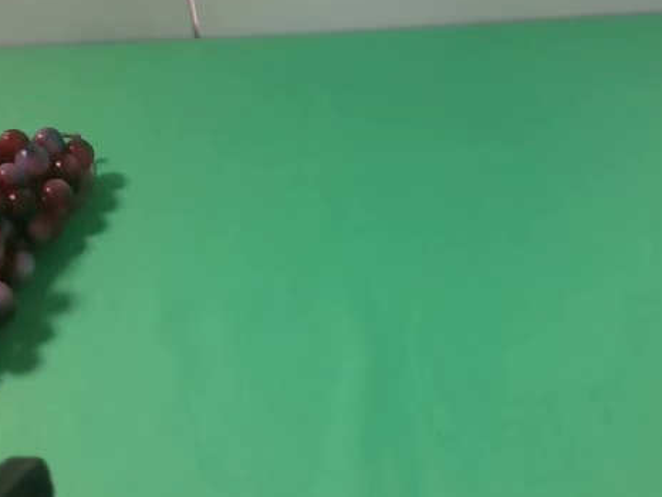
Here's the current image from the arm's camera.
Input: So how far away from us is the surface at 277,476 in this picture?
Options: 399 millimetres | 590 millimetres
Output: 399 millimetres
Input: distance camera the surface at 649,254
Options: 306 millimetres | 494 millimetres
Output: 494 millimetres
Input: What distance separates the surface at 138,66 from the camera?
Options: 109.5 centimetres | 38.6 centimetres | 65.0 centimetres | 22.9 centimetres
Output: 65.0 centimetres
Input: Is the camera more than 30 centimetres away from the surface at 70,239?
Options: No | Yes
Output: Yes
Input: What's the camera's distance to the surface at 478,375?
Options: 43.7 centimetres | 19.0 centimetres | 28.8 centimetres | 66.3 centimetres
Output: 43.7 centimetres
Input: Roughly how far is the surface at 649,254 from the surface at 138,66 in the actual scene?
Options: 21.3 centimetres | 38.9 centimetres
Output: 38.9 centimetres
